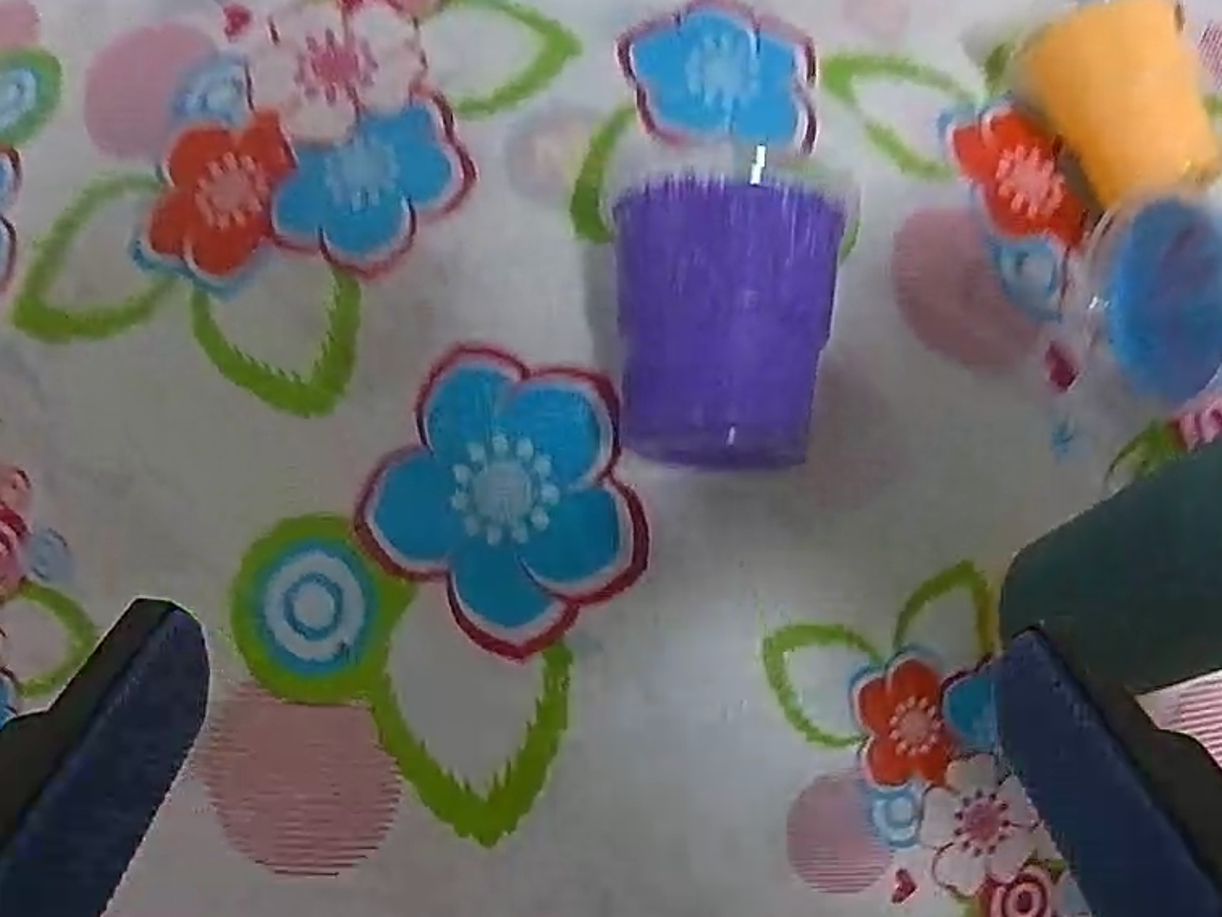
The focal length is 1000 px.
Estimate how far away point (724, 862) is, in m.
0.255
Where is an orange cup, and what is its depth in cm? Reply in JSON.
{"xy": [1111, 75], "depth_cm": 32.5}
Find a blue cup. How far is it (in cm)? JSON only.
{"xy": [1209, 301], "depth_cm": 28.2}
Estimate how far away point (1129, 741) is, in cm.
8.3
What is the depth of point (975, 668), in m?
0.282
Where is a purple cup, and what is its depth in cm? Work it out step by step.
Location: (724, 264)
Edge pixels: (618, 314), (829, 330)
Apparent size = √((829 − 618)² + (330 − 314)²) = 212 px
Real size ≈ 6.0 cm
Distance from the camera = focal length × real size / apparent size = 1000 × 6.0 / 212 = 28.3 cm
